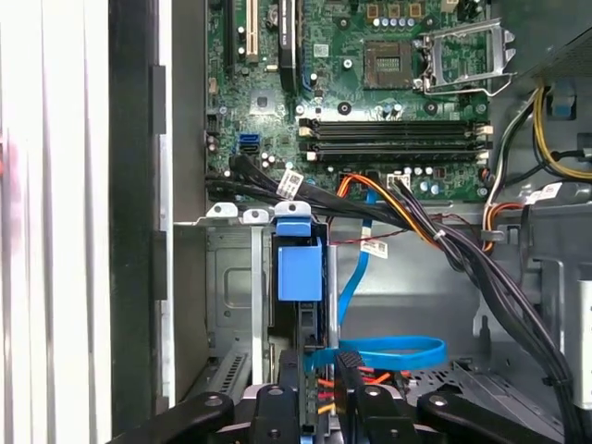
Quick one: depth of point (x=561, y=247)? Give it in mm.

231 millimeters

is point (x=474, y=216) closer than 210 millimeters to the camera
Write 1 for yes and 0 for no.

0

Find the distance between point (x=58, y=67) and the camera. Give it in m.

0.344 meters

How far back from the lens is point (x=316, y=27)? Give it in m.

0.321 meters

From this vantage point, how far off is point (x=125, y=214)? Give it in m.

0.163 meters

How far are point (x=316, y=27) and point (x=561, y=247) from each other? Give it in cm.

25.8 centimeters

